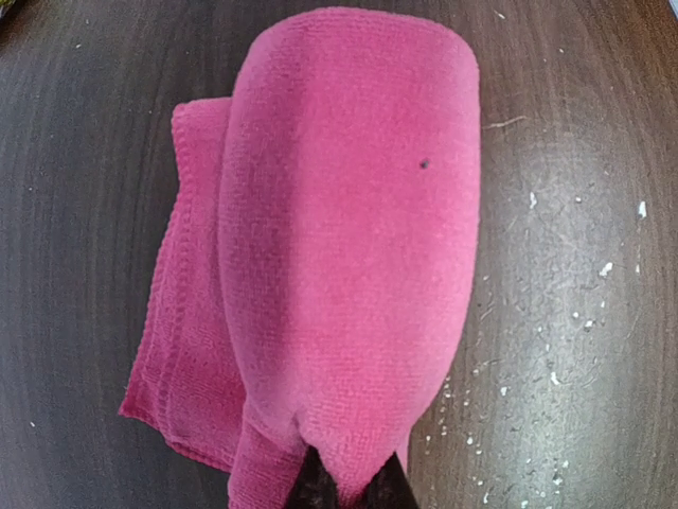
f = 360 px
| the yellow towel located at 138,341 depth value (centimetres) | No yellow towel in view. |
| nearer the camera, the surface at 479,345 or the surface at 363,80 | surface at 363,80 |
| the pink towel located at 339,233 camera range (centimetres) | 6.8 |
